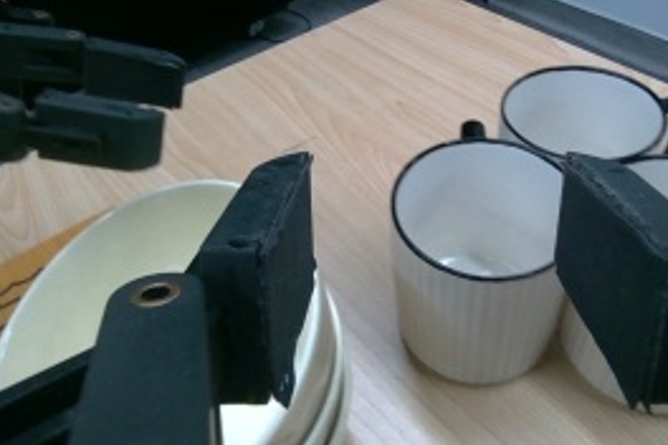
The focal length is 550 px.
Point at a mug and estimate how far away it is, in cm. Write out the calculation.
Position in the image: (476, 190)
Edges: (473, 122), (483, 382)
Apparent size = √((483 − 473)² + (382 − 122)²) = 260 px
Actual size ≈ 13.7 cm
Distance from the camera = focal length × actual size ÷ apparent size = 550 × 13.7 ÷ 260 = 29.0 cm
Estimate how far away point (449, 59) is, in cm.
52.1
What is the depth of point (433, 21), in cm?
58.0
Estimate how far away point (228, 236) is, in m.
0.07
